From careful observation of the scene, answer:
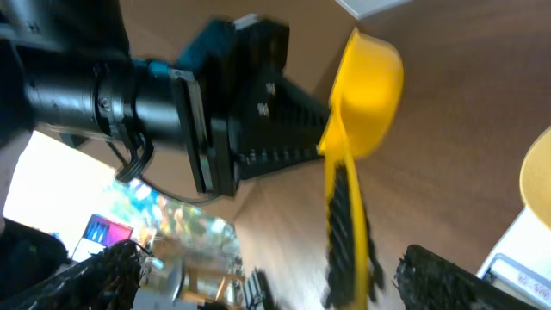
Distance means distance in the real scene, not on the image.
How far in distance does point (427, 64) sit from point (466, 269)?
0.370m

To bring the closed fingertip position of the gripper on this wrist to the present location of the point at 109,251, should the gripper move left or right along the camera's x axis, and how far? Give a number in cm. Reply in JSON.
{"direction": "left", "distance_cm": 4.7}

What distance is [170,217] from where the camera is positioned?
2.265 metres

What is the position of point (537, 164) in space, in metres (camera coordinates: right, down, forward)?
(0.209, 0.007, 0.219)

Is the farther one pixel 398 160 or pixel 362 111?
pixel 398 160

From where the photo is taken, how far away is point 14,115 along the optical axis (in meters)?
0.166

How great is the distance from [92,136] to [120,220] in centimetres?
234.6

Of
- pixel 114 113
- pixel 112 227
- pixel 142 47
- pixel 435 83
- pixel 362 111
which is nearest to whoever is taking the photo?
pixel 362 111

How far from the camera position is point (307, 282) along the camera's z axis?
1.643ft

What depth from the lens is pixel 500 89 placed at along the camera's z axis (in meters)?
0.366

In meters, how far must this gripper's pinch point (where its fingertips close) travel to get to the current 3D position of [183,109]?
0.086

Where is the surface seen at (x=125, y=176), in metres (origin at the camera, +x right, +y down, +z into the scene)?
(-0.092, 0.013, 0.173)

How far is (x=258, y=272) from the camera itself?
64.3cm

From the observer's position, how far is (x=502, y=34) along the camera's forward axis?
1.327 ft

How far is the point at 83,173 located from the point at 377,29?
2.178m

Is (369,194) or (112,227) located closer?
(369,194)

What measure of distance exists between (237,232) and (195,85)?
815 mm

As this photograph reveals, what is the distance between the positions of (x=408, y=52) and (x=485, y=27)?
0.153 metres

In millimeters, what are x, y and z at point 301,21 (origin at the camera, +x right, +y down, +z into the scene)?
(90, -417, 876)

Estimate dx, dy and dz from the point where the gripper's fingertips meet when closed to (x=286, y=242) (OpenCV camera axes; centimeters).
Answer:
(3.0, 16.1, 52.7)

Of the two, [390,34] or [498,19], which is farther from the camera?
[390,34]

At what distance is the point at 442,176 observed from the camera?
0.374 m

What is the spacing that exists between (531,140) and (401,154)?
0.560 ft

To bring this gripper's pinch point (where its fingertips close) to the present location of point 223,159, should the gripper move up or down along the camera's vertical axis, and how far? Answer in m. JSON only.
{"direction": "up", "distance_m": 0.032}

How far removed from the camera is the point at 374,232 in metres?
0.426

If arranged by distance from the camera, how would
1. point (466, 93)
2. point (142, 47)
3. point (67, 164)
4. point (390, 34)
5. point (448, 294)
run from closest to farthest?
point (448, 294)
point (466, 93)
point (390, 34)
point (142, 47)
point (67, 164)

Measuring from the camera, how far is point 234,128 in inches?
5.76
